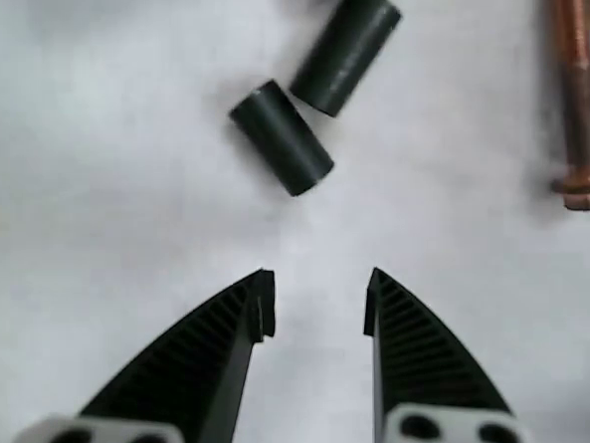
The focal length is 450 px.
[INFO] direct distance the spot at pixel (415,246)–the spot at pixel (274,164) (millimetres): 62
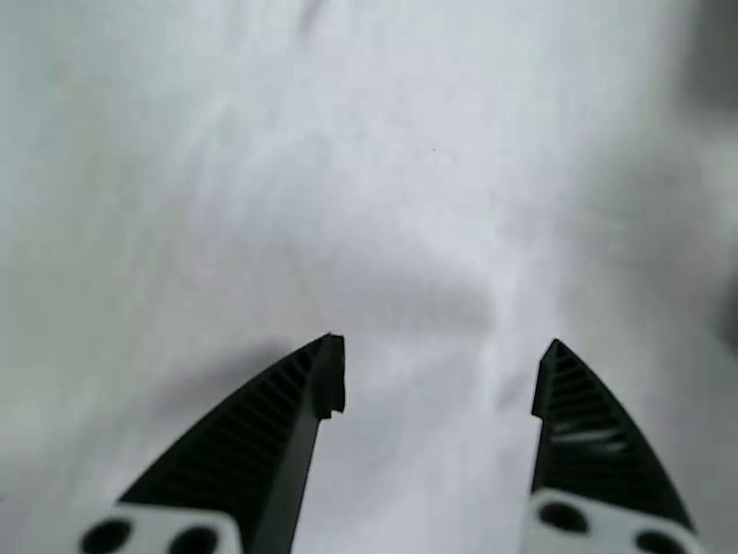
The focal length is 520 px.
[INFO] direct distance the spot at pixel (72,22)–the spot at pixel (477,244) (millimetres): 123
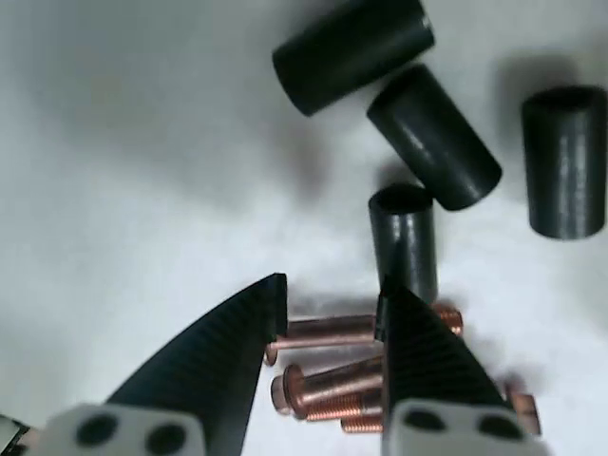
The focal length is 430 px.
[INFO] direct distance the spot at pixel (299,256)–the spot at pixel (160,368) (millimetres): 60
